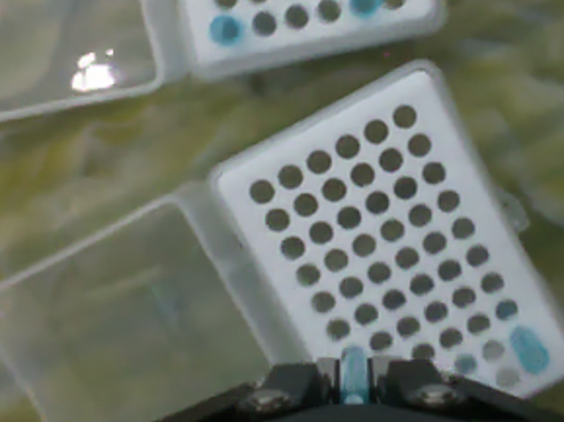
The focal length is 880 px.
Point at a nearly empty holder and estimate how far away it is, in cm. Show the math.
Pixel: (393, 253)
Opposite edges: (292, 320), (504, 211)
Size in pixels = √((504 − 292)² + (320 − 211)²) = 238 px
Real size ≈ 8.8 cm
Distance from the camera = focal length × real size / size in pixels = 880 × 8.8 / 238 = 32.5 cm
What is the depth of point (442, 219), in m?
0.317
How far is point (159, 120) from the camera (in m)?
0.379
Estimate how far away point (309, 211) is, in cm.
32.4
